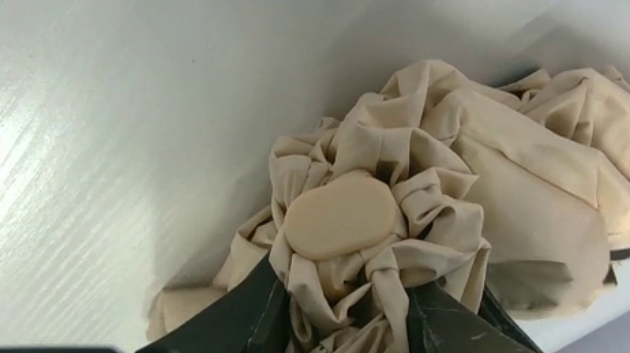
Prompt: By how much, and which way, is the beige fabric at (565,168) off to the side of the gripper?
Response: Right 67mm.

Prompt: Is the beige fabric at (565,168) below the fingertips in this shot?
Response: No.

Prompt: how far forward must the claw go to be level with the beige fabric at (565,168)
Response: 27mm.

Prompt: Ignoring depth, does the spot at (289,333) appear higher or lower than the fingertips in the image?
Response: Lower.

